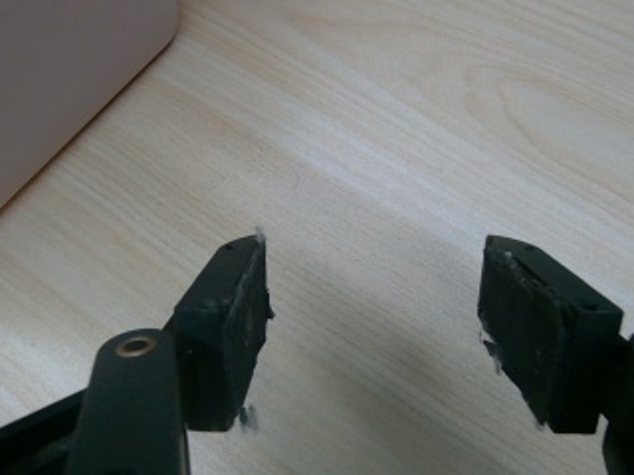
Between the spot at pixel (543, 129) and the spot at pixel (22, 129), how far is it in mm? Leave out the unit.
174
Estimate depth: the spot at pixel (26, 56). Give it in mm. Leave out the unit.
126
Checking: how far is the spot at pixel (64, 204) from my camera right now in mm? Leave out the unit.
148
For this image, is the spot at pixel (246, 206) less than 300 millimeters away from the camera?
Yes.
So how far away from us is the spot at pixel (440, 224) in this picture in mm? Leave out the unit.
140
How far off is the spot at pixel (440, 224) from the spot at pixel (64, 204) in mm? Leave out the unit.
126
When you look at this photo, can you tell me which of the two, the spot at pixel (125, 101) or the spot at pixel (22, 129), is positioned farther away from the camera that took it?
spot at pixel (125, 101)
